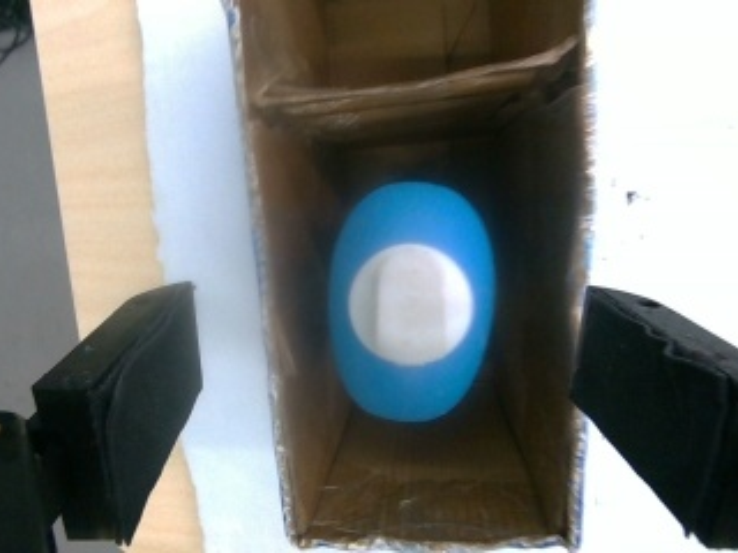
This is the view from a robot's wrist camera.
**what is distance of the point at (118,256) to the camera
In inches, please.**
14.1 inches

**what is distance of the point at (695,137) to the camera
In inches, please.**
11.9 inches

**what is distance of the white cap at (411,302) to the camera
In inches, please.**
5.6 inches

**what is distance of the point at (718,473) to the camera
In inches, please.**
2.7 inches

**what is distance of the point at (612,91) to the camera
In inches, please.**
11.9 inches

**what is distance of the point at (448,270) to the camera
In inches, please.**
5.6 inches

